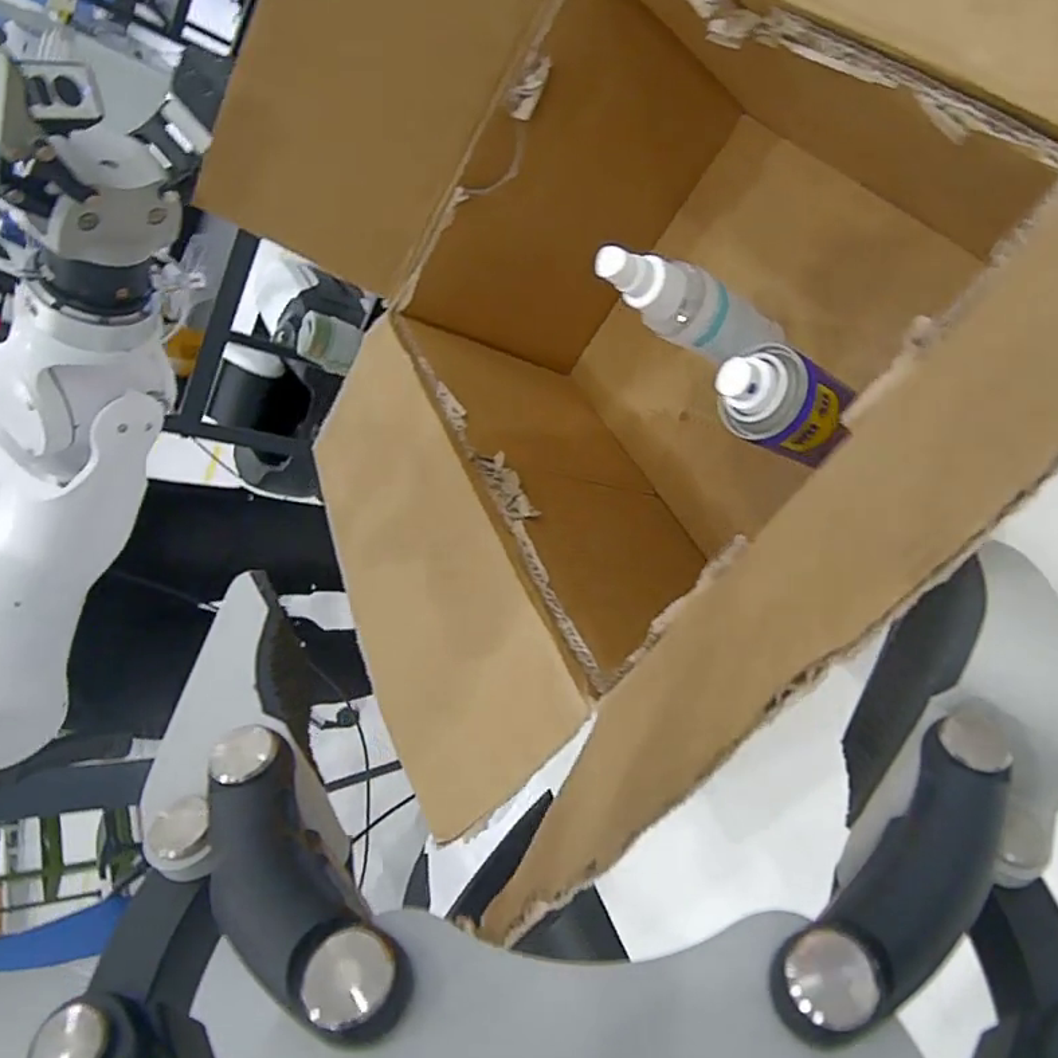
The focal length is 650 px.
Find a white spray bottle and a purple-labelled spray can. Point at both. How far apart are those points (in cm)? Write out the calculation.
White spray bottle: at (674, 298), depth ≈ 31.9 cm
Purple-labelled spray can: at (782, 404), depth ≈ 27.7 cm
Gap across the image ≈ 7.2 cm
Depth gap = 31.9 - 27.7 = 4.2 cm
Distance = sqrt(gap across the image^2 + depth gap^2) = sqrt(7.2^2 + 4.2^2) = 8.3 cm
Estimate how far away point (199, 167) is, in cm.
36.4
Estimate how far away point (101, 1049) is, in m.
0.061
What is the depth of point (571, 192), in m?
0.419
